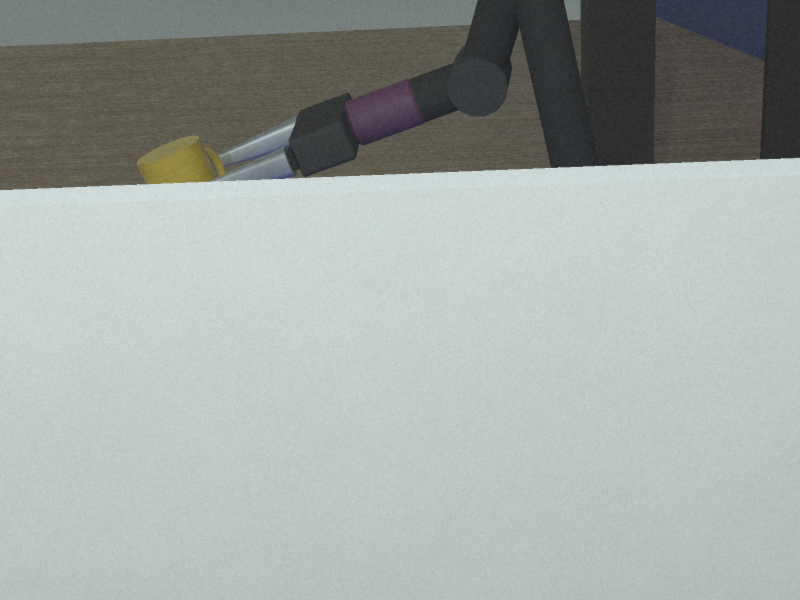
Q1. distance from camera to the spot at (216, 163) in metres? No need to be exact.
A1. About 1.7 m

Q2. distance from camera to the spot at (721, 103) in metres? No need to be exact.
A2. About 4.8 m

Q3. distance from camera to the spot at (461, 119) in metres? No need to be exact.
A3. About 4.8 m

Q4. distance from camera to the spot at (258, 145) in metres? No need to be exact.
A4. About 1.7 m

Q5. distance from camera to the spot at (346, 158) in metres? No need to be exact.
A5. About 1.6 m

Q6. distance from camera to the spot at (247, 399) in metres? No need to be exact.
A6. About 0.7 m

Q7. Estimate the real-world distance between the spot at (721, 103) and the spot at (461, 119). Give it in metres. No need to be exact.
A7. About 0.8 m

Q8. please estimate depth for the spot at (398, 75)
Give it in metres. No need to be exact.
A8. About 5.2 m

